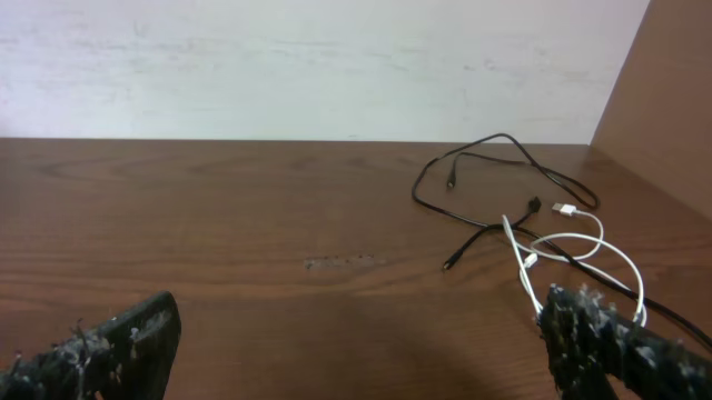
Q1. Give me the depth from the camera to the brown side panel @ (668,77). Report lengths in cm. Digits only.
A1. 53.7

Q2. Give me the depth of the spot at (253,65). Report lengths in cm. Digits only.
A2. 54.5

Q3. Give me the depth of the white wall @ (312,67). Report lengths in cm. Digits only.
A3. 55.8

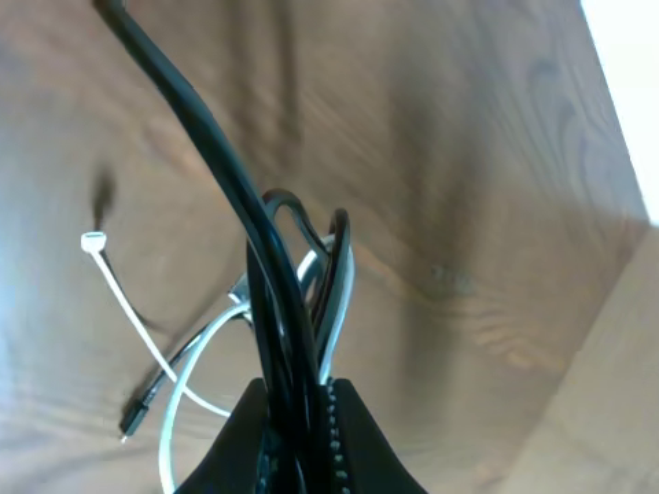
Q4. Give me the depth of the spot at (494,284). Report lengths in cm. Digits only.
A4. 54.9

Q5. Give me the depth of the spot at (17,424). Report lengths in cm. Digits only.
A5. 24.5

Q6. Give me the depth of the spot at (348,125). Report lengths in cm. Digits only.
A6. 32.6

